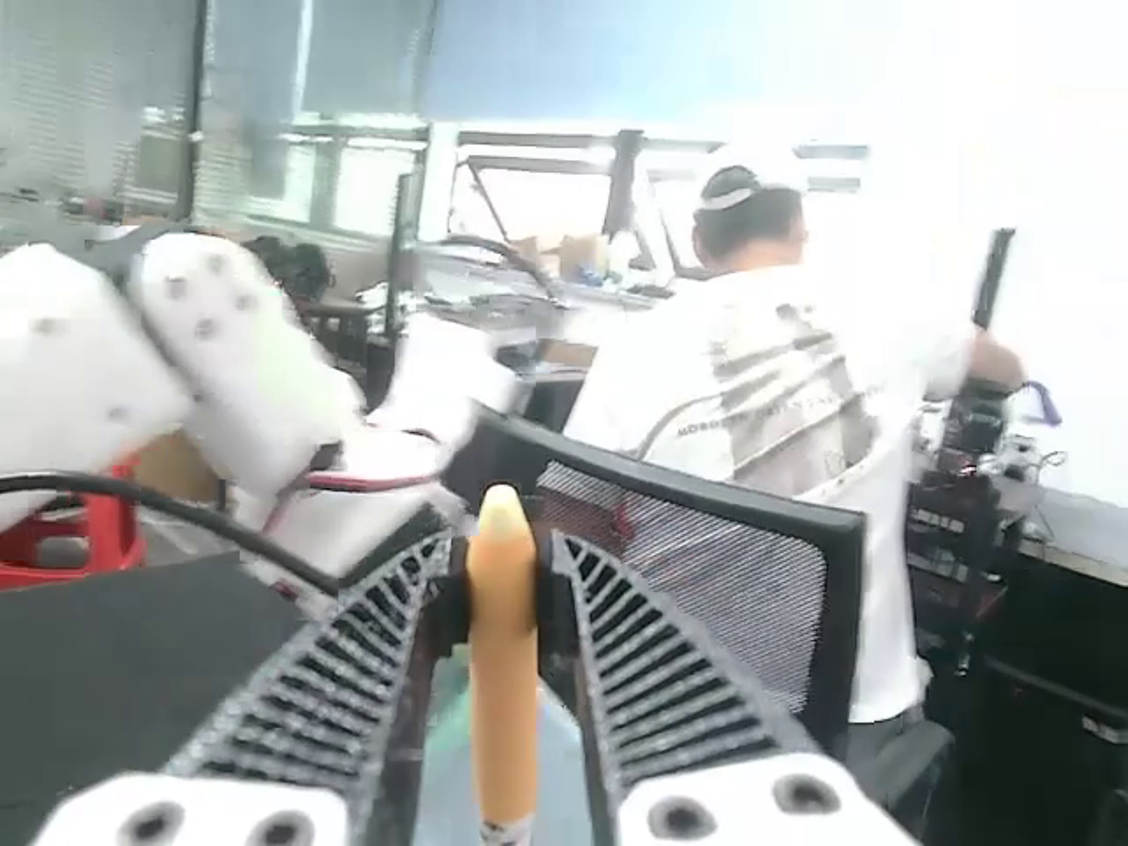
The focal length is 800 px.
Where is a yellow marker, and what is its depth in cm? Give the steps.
Pixel: (503, 550)
Endpoints: (471, 666), (536, 664)
Span in the image = sqrt((536 - 471)**2 + (666 - 664)**2) = 65 px
Real span ~ 1.1 cm
Distance = focal length * real span / span in the image = 800 * 1.1 / 65 = 13.5 cm
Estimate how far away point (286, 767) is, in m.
0.080
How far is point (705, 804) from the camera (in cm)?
7.4
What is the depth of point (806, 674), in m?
0.647
